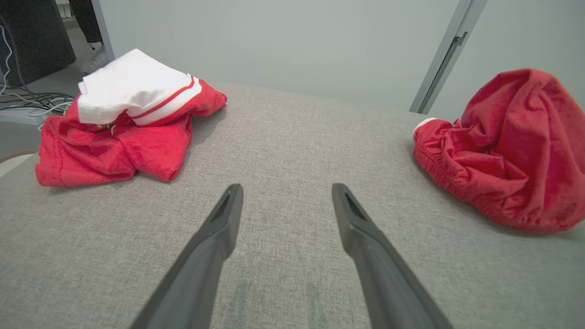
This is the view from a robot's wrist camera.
Which of the spot at column 145, row 284 or the spot at column 189, row 184 is the shorter distance from the camera?
[a] the spot at column 145, row 284
[b] the spot at column 189, row 184
a
Guess how far the garment at pixel column 507, row 151 is from the lens.
[a] 10.9cm
[b] 18.9cm
b
Okay, the spot at column 128, row 40 versus the spot at column 349, row 156: which one's closer to the camera?
[a] the spot at column 349, row 156
[b] the spot at column 128, row 40
a
what is the distance from camera to the spot at column 511, row 226 minus the distance to the spot at column 331, row 249
[a] 3.6cm
[b] 1.7cm
a
